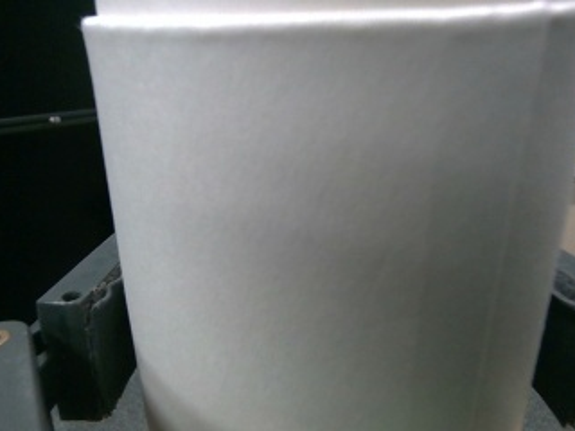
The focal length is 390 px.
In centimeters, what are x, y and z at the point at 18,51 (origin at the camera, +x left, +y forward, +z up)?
(69.0, 98.9, 42.3)

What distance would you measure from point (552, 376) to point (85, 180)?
1.30 meters

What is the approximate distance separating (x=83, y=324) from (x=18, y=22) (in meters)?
1.23

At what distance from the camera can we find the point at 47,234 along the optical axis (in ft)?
3.76

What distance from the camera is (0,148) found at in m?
1.01

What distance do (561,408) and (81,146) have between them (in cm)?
129.3

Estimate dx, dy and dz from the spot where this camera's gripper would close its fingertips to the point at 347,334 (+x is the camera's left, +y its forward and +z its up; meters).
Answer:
(0.000, -0.061, -0.009)

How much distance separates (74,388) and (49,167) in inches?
48.43

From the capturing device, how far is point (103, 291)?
0.07 meters

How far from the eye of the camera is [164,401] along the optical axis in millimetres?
66

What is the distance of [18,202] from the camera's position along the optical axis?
107.0 centimetres

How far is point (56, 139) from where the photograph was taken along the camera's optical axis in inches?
43.41

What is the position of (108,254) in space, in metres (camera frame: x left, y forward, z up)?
(0.037, 0.080, -0.008)

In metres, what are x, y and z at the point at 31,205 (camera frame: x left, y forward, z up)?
(0.726, 1.095, 0.028)

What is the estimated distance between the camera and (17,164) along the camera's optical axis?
1044mm

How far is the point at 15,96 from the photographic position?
100.6cm

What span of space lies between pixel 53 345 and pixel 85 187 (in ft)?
4.17

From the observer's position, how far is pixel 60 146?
3.648 ft

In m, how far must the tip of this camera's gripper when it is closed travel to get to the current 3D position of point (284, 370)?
0.06
